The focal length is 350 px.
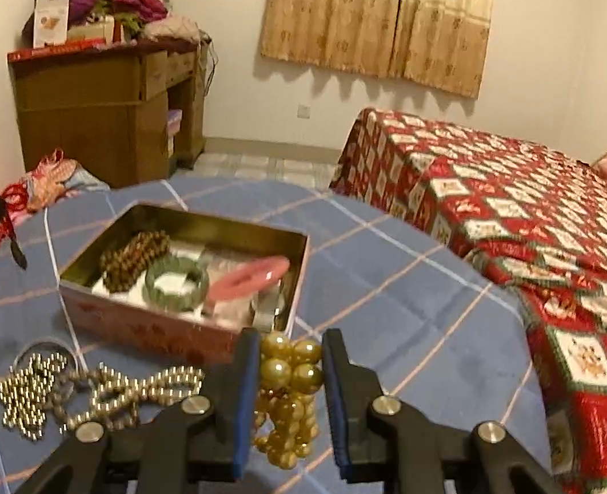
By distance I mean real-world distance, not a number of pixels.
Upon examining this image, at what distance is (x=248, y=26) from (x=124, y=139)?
1331mm

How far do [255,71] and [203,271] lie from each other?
2.140m

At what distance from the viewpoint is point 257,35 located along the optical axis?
1959 millimetres

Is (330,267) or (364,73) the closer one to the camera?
(330,267)

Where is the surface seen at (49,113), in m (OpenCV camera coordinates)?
(-0.978, -0.524, 1.024)

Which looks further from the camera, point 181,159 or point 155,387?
point 181,159

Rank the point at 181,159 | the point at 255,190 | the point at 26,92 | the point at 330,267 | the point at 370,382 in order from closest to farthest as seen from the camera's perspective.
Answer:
the point at 370,382 → the point at 330,267 → the point at 255,190 → the point at 26,92 → the point at 181,159

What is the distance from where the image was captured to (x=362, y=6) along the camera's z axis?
71.13 inches

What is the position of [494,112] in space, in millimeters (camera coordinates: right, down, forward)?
(1465, -1021, 2252)

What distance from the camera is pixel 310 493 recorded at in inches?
7.15

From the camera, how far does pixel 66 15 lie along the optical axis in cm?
87.4

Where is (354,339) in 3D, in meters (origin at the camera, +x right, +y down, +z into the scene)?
(0.046, 0.082, 0.305)

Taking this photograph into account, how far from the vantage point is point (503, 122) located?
90.06 inches

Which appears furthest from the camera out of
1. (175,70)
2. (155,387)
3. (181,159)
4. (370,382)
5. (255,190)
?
(181,159)

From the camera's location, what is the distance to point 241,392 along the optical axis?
3.35 inches

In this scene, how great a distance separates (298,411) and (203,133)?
8.013 ft

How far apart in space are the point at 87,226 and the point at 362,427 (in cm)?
41.4

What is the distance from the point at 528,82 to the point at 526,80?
0.087 ft

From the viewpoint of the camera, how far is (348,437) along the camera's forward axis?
0.072m

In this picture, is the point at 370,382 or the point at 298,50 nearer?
the point at 370,382

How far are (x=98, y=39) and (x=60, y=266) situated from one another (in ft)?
3.857

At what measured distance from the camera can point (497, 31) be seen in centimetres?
189.4

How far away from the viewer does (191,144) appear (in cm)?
200.7
